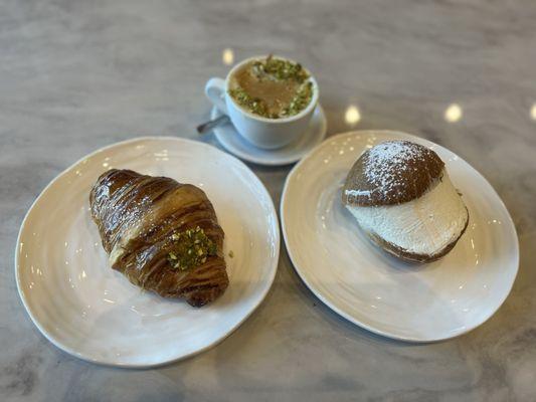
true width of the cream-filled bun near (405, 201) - 8.7 cm
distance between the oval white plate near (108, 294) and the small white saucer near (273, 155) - 20.7 cm
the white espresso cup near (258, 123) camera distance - 60.9 cm
